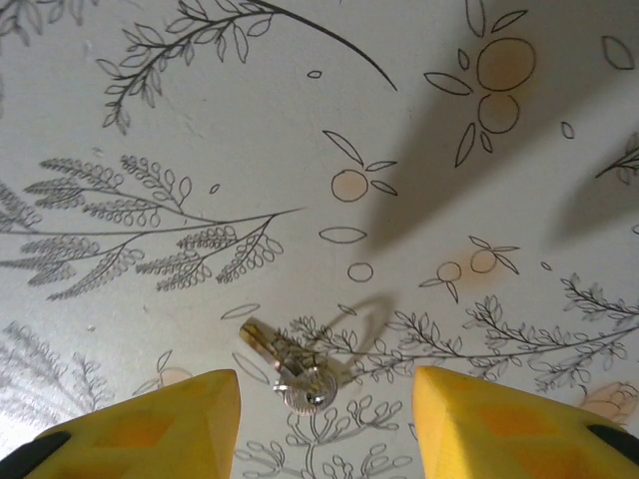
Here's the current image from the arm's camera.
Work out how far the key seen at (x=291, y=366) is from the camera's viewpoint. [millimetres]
~109 millimetres
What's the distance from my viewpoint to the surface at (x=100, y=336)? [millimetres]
~104 millimetres
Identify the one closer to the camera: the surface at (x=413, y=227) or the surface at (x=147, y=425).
The surface at (x=147, y=425)
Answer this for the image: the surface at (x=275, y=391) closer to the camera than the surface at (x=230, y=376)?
No
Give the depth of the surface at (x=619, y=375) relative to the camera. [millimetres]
~114 millimetres
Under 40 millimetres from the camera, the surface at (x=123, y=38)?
No
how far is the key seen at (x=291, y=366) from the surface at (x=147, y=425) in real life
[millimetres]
~45 millimetres
